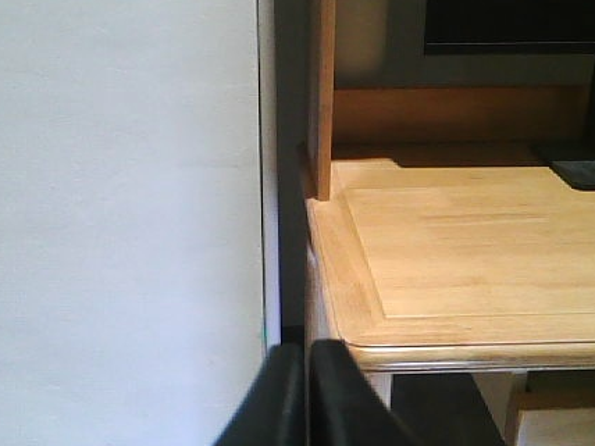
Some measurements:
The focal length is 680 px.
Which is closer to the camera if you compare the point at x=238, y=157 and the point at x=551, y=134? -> The point at x=238, y=157
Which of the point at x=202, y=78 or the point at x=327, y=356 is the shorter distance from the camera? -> The point at x=327, y=356
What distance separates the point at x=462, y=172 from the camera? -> 87.5 cm
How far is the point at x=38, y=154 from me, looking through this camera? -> 74.9 cm
